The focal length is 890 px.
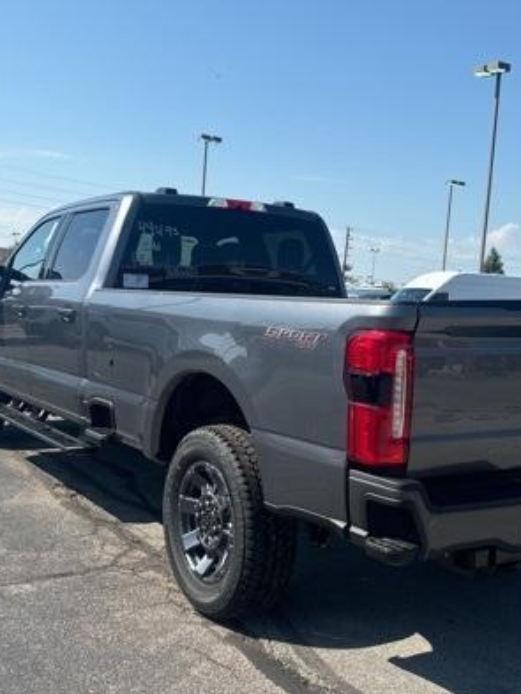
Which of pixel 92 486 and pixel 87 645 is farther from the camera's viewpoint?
pixel 92 486

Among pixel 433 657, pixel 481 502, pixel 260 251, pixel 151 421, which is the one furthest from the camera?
pixel 260 251

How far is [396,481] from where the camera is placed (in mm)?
3219

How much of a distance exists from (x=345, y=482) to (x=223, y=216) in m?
2.97

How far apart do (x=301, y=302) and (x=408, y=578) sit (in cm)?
206

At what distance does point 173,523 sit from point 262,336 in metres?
1.27

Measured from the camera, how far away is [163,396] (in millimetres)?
4679

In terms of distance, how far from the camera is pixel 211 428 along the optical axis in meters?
4.27

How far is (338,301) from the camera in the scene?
351 centimetres

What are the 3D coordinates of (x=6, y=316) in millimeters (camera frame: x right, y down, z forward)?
(-2001, -235, 7091)

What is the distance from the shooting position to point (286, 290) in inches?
241

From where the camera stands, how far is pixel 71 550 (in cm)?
525

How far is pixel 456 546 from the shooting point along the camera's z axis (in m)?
3.30

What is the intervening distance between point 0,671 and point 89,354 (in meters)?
2.31

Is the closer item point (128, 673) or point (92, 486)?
point (128, 673)

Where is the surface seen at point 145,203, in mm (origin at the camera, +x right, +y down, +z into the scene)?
(-720, -899, 5646)

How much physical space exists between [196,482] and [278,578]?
0.67 m

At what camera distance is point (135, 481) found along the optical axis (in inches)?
275

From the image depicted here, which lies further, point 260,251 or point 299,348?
point 260,251

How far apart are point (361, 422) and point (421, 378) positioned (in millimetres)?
275

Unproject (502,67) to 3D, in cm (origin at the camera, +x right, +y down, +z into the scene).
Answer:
(817, -942, 2999)

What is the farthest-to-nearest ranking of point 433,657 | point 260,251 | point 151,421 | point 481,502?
point 260,251, point 151,421, point 433,657, point 481,502

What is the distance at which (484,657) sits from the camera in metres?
3.94
